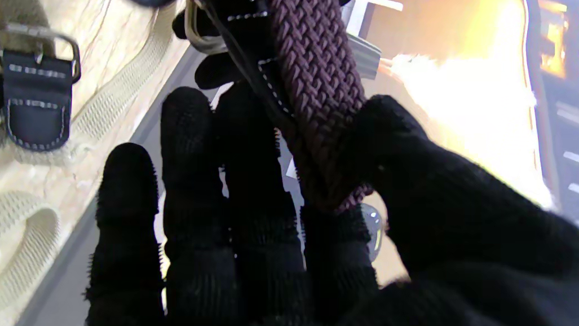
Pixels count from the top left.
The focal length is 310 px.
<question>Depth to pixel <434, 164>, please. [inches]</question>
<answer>Looks like 2.6 inches.</answer>
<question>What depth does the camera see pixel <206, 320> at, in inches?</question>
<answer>3.1 inches, roughly.</answer>
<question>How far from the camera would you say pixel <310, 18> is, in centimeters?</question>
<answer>The camera is 10.6 centimeters from pixel <310, 18>.</answer>
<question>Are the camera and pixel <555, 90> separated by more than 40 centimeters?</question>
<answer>yep</answer>
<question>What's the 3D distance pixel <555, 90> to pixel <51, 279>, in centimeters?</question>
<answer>Best guess: 94.1 centimeters.</answer>
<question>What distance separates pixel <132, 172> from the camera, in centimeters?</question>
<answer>Around 10.5 centimeters.</answer>
